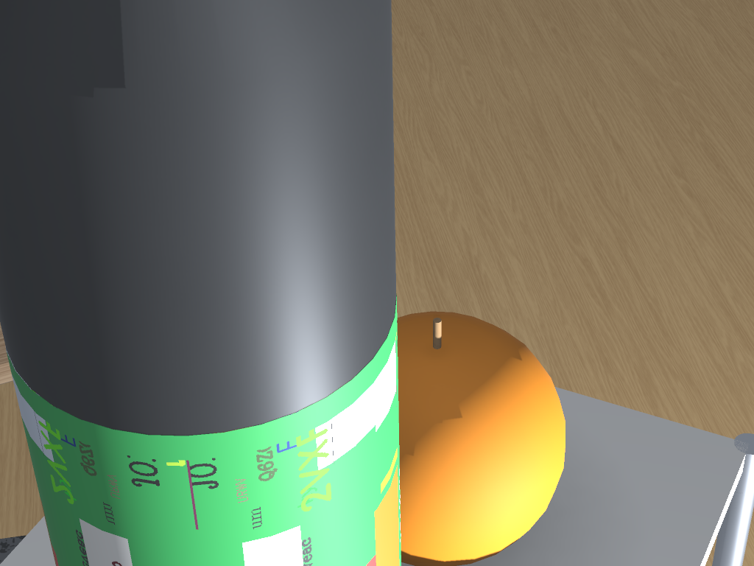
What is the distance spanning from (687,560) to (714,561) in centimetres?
8.4

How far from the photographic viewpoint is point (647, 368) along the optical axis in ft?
7.851

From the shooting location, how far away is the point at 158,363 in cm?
27.7

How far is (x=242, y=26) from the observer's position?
0.243 m

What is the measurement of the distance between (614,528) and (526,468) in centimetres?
6.6

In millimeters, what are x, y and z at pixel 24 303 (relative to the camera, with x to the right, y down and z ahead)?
(-70, 4, 282)

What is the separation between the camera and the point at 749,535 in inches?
82.28

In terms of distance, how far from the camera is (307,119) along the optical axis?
0.839 feet

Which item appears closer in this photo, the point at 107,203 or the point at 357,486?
the point at 107,203

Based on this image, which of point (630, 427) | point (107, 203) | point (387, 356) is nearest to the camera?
point (107, 203)

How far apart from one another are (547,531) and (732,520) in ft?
0.287

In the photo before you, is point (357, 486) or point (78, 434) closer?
point (78, 434)

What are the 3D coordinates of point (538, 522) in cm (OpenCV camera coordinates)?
(5.4, 8.0, 47.7)

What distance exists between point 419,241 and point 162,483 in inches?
94.83

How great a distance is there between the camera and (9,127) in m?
0.253

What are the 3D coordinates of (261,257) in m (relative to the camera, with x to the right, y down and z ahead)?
(-0.022, -0.005, 0.267)

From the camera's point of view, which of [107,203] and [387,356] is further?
[387,356]

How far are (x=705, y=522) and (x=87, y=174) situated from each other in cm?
29.2

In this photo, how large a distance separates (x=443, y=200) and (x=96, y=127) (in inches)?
101.31

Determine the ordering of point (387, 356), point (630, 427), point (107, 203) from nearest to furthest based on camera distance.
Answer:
point (107, 203), point (387, 356), point (630, 427)

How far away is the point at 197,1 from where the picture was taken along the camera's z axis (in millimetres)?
240

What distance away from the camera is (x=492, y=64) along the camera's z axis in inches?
127.74

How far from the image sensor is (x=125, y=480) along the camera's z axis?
0.979 feet
